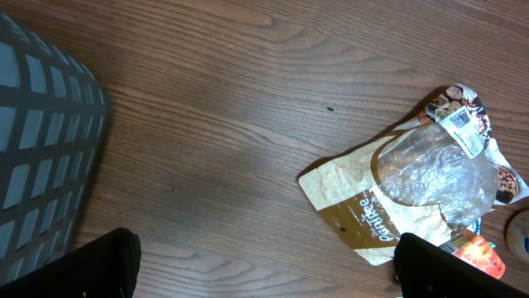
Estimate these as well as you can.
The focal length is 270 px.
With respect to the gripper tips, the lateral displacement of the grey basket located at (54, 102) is 14.3 centimetres left.
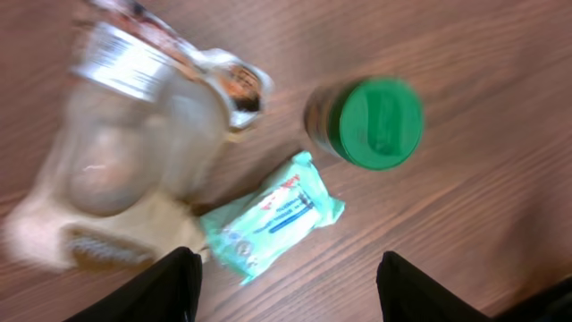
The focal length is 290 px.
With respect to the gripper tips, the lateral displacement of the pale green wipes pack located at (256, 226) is 2.6 centimetres left.
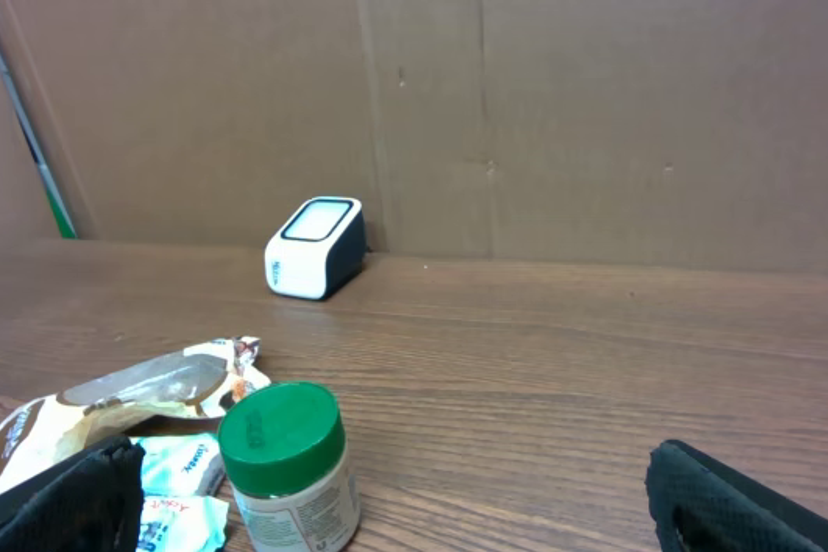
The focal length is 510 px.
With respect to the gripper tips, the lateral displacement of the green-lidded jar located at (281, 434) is 6.6 centimetres left.
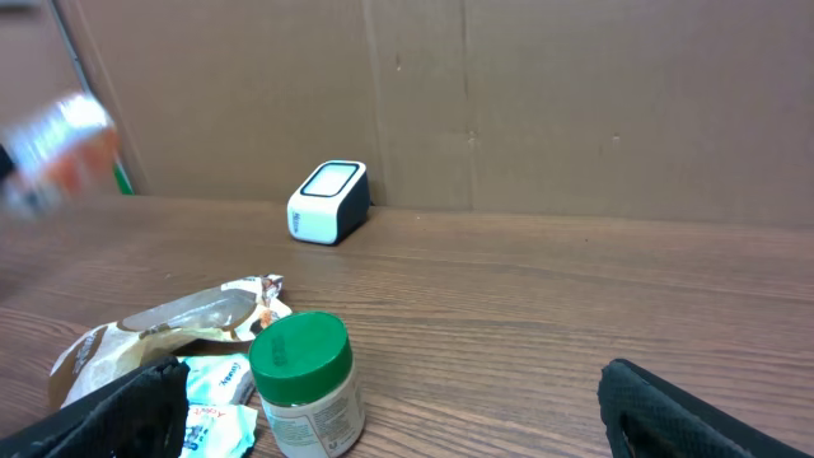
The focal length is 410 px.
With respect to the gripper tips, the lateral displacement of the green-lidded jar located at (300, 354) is 6.6 centimetres left.
